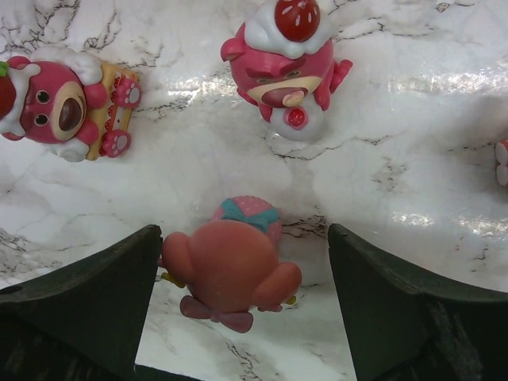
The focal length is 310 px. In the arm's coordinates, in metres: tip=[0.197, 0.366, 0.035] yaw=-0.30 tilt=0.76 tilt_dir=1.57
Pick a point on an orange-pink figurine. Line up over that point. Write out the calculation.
Orange-pink figurine: at (231, 274)
Where the gripper would land: (243, 233)
Error right in the picture ≈ 0.005 m, after correcting for the viewing angle (in raw pixels, the point is left of the landing spot)
Error up in the picture ≈ -0.007 m
Picture right, in the arm's axes = (cos(yaw), sin(yaw)) = (cos(-0.30), sin(-0.30)) = (0.955, -0.296)
Picture up, in the arm's axes = (-sin(yaw), cos(yaw)) = (0.296, 0.955)
Move = error right * picture right + error up * picture up = 0.005 * (0.955, -0.296) + (-0.007) * (0.296, 0.955) = (0.003, -0.008) m
Goal = tip + move = (0.197, 0.366) + (0.003, -0.008) = (0.200, 0.358) m
Length of the move = sqrt(0.003^2 + (-0.008)^2) = 0.009 m
Lined up to begin with (within 0.02 m)? 0.009 < 0.02, so yes
